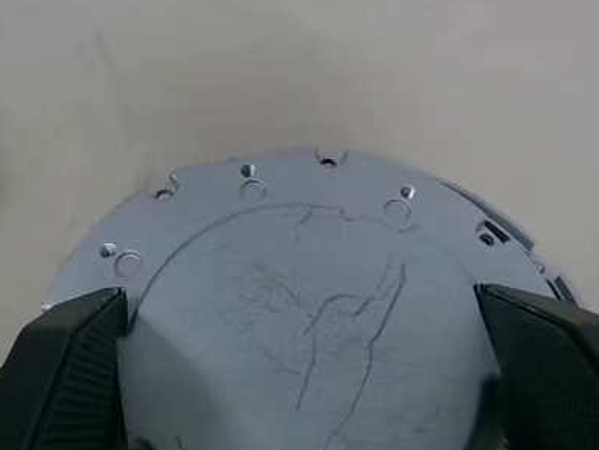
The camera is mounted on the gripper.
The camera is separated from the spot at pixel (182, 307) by 9.5 cm.
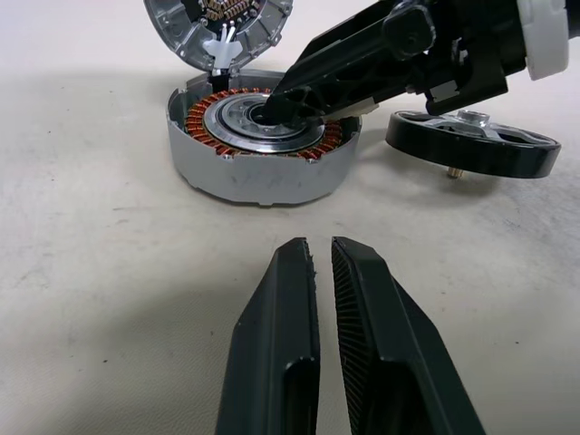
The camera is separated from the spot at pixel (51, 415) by 9.0 cm.
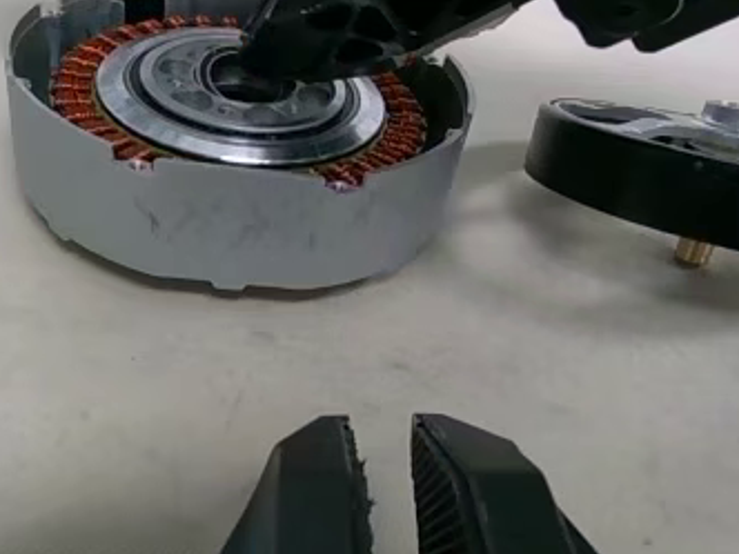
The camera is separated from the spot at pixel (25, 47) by 17.4 cm.
